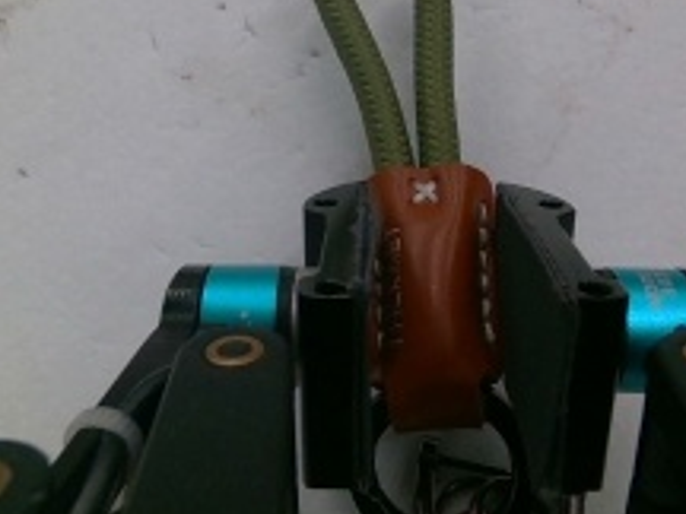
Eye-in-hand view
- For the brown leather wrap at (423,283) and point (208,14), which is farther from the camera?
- Point (208,14)
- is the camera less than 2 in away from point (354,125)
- Nope
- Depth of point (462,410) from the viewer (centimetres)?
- 8.8 cm
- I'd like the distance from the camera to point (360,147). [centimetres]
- 13.4 cm
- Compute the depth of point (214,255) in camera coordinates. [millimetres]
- 128 mm
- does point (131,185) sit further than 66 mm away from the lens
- Yep
